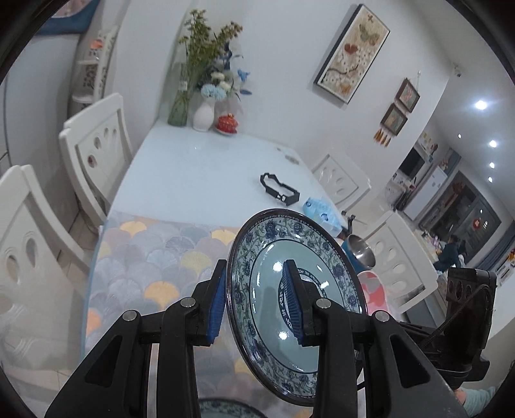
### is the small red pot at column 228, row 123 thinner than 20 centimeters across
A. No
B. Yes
B

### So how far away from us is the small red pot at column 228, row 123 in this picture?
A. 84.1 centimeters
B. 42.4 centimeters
A

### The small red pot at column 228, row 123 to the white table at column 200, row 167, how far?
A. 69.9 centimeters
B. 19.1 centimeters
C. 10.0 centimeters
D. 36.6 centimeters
D

